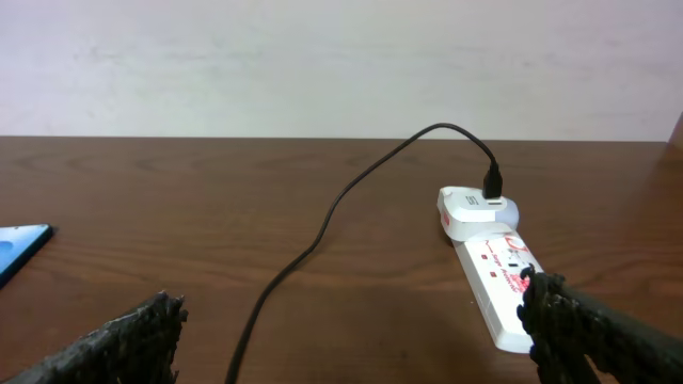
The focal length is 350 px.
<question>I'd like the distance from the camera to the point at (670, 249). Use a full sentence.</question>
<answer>The camera sees the point at (670, 249) at a depth of 362 millimeters.</answer>
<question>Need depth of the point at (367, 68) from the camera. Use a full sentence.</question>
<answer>From the lens, the point at (367, 68) is about 555 millimeters away.</answer>
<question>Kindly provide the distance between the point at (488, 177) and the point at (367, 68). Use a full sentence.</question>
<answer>A string stretched from the point at (488, 177) to the point at (367, 68) would measure 303 millimeters.</answer>
